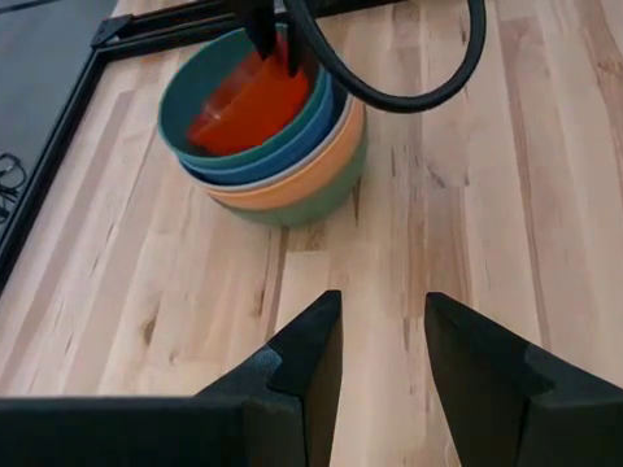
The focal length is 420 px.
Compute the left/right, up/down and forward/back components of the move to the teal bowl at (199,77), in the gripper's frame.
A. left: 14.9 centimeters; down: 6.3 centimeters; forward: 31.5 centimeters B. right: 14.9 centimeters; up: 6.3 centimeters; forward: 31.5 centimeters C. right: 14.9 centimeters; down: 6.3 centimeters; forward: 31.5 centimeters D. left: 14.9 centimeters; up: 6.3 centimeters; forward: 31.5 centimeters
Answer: D. left: 14.9 centimeters; up: 6.3 centimeters; forward: 31.5 centimeters
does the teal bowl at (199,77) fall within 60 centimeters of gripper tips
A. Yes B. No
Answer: A. Yes
